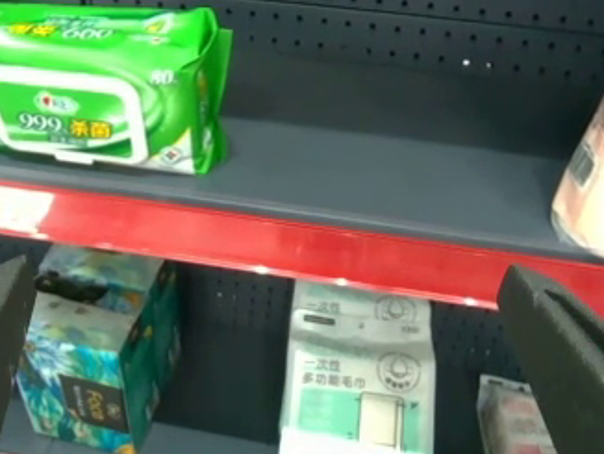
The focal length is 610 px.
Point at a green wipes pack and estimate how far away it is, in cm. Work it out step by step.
Pixel: (78, 88)
Opposite edges: (71, 161), (78, 6)
Span in pixels = √((78 - 71)² + (161 - 6)²) = 155 px
Real span ≈ 10.3 cm
Distance from the camera = focal length · real span / span in pixels = 610 · 10.3 / 155 = 40.5 cm
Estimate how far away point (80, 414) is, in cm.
64.6
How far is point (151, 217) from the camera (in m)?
0.415
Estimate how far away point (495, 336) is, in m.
0.796
